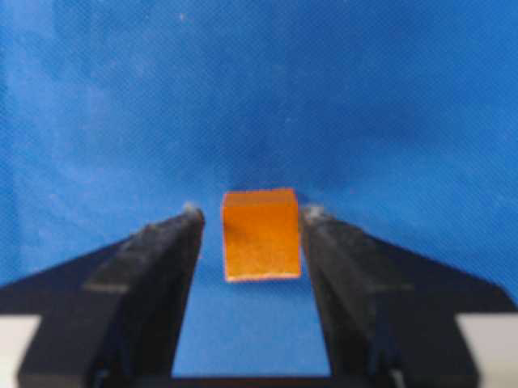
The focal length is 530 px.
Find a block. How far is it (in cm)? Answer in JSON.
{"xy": [261, 234], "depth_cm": 17.2}
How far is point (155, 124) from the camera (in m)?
0.187
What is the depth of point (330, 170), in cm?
19.2
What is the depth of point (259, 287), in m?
0.200
